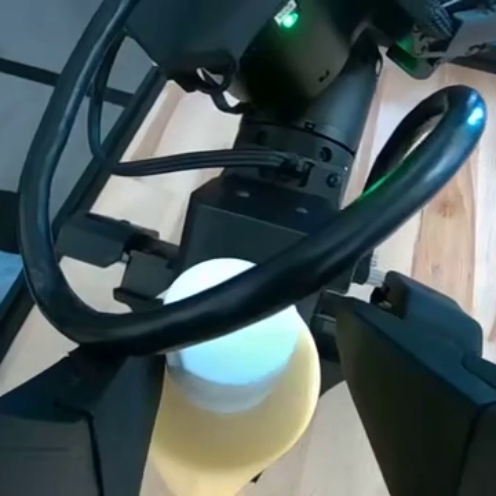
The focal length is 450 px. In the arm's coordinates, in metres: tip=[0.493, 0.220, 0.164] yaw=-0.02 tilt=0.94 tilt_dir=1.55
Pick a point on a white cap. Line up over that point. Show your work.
White cap: pixel (239, 364)
Going straight down, the gripper lands at: (239, 442)
Offset right in the image ≈ -0.007 m
Offset up in the image ≈ -0.015 m (measured parallel to the ground, though from here the point appears above the landing spot)
Image right, in the arm's axes = (cos(yaw), sin(yaw)) = (cos(-0.02), sin(-0.02)) = (1.000, -0.020)
Image up, in the arm's axes = (-sin(yaw), cos(yaw)) = (0.020, 1.000)
Move = offset right · image right + offset up · image up = -0.007 · (1.000, -0.020) + (-0.015) · (0.020, 1.000) = (-0.007, -0.015) m
Target = tip + move = (0.493, 0.220) + (-0.007, -0.015) = (0.486, 0.205) m
Length of the move = √((-0.007)² + (-0.015)²) = 0.017 m
Lined up before moving (within 0.02 m)? 0.017 < 0.02, so yes
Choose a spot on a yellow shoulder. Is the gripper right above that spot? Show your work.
Yellow shoulder: pixel (236, 415)
Going straight down, the gripper lands at: (239, 442)
Offset right in the image ≈ -0.008 m
Offset up in the image ≈ -0.021 m (measured parallel to the ground, though from here the point appears above the landing spot)
Image right, in the arm's axes = (cos(yaw), sin(yaw)) = (cos(-0.02), sin(-0.02)) = (1.000, -0.020)
Image up, in the arm's axes = (-sin(yaw), cos(yaw)) = (0.020, 1.000)
Move = offset right · image right + offset up · image up = -0.008 · (1.000, -0.020) + (-0.021) · (0.020, 1.000) = (-0.008, -0.021) m
Target = tip + move = (0.493, 0.220) + (-0.008, -0.021) = (0.485, 0.199) m
Length of the move = √((-0.008)² + (-0.021)²) = 0.022 m
Lined up (within 0.02 m)? 0.022 ≥ 0.02, so no
